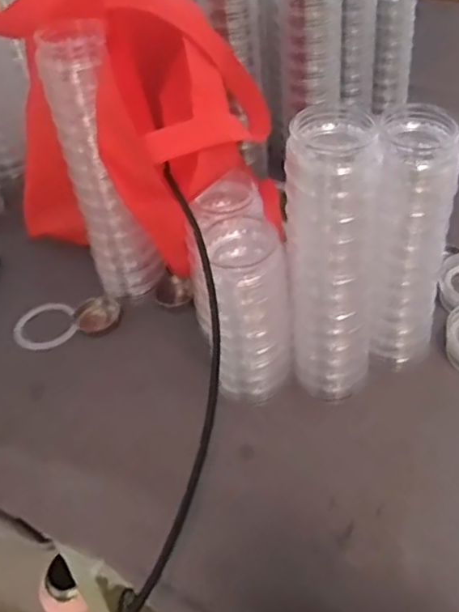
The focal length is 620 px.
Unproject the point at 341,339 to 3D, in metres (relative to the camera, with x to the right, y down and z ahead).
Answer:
(0.094, 0.027, 0.520)

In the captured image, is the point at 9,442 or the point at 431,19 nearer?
the point at 9,442

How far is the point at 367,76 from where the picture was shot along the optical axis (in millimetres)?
770

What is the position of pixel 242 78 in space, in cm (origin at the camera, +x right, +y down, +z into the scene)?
(1.1, -19.8, 52.4)

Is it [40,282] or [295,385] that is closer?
[295,385]

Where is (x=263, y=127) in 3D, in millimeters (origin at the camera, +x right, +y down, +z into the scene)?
(30, -159, 538)

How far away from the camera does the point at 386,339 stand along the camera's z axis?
1.825 feet

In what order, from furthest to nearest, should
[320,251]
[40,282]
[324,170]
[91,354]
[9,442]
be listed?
[40,282] → [91,354] → [9,442] → [320,251] → [324,170]

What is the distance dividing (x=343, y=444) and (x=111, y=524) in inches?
7.65

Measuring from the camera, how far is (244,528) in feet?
1.625

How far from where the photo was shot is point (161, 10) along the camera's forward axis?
0.459m

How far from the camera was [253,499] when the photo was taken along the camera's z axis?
507 mm

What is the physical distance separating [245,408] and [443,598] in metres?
0.214

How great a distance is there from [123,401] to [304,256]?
0.738 ft

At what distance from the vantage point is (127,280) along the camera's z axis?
66.4 centimetres

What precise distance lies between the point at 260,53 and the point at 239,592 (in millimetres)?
531

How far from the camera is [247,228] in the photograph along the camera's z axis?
49.8 centimetres

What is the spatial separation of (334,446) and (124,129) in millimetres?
309

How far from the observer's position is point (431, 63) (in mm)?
1325

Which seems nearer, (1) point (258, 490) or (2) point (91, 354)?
(1) point (258, 490)

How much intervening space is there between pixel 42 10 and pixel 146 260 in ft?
0.825

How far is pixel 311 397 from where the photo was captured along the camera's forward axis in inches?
22.52

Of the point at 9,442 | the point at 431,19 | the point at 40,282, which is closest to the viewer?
the point at 9,442
